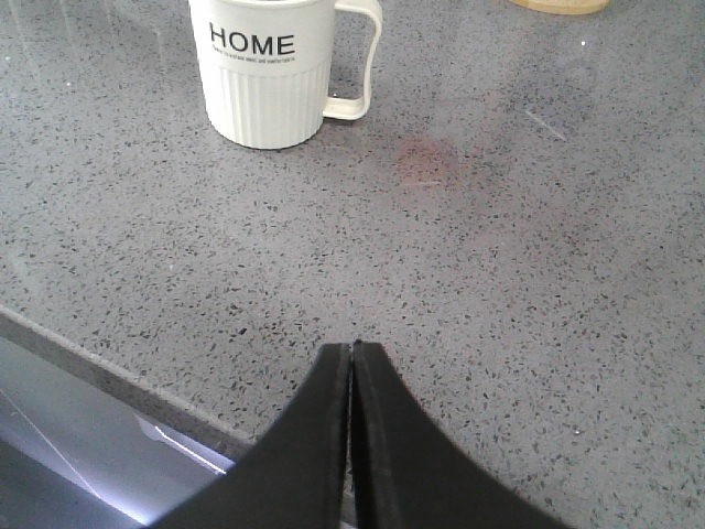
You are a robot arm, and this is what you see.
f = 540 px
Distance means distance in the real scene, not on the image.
**what is distance between the spot at 268,359 and the spot at 172,291
Answer in a sentence.**
The real-world distance between the spot at 268,359 and the spot at 172,291 is approximately 6.0 centimeters.

**what is distance between the spot at 42,306 and the spot at 163,282
Answer in a sentence.**
The real-world distance between the spot at 42,306 and the spot at 163,282 is approximately 5.3 centimeters.

**what is distance between the spot at 421,18 and the spot at 498,298
Answer in a sentence.**
The real-world distance between the spot at 421,18 and the spot at 498,298 is approximately 28.2 centimeters.

**distance camera the spot at 172,291
Answer in a sentence.**
The spot at 172,291 appears at a camera distance of 26.0 centimeters.

**Is the spot at 480,172 set back farther from the camera than the spot at 498,298? (yes/no)**
yes

